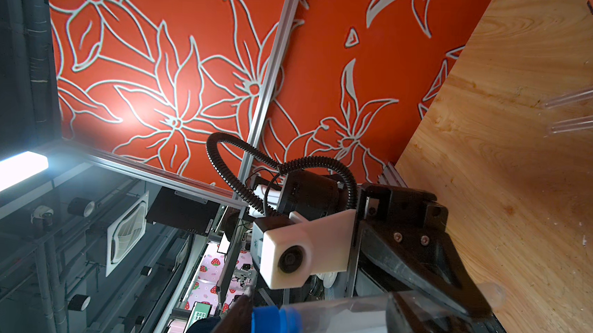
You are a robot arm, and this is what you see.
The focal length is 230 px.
Figure out the distance from the fingertips to the test tube at column 586, row 94.
A) 43.0cm
B) 81.1cm
Answer:
A)
